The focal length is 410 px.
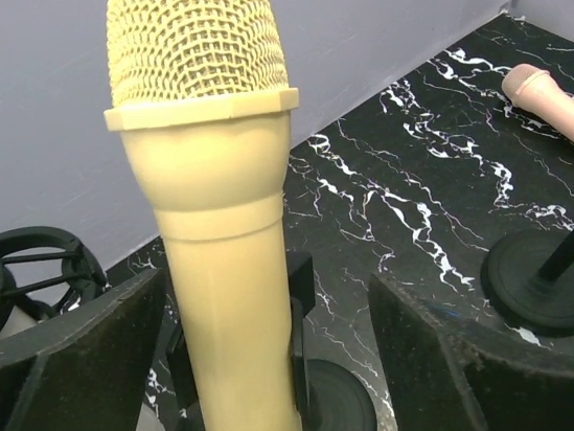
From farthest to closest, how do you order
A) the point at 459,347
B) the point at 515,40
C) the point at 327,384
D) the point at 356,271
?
the point at 515,40, the point at 356,271, the point at 327,384, the point at 459,347

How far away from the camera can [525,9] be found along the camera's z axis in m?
0.668

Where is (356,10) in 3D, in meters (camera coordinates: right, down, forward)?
(0.081, -0.241, 0.492)

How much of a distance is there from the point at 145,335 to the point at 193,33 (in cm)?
8.7

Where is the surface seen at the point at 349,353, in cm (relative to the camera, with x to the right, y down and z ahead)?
(6.2, 13.6, 40.2)

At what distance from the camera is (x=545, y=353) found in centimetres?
8.0

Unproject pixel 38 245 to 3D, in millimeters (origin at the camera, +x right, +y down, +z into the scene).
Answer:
(-106, 13, 169)

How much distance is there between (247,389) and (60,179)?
362mm

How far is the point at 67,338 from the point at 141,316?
3.8 centimetres

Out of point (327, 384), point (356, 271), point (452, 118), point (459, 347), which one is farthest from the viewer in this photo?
point (452, 118)

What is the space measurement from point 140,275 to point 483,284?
0.381 m

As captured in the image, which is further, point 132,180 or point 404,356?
point 132,180

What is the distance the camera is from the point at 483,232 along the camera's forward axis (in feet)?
1.487

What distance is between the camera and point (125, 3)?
97mm

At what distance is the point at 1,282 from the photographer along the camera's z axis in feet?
0.459

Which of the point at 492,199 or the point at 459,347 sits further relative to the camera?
the point at 492,199

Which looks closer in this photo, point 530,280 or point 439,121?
point 530,280

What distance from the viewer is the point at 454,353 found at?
0.082 meters

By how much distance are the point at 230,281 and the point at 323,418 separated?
300mm

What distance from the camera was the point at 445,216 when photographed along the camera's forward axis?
0.471 m

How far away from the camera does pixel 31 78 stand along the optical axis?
33.0 cm

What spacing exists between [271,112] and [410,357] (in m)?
0.071

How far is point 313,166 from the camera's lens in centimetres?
54.2
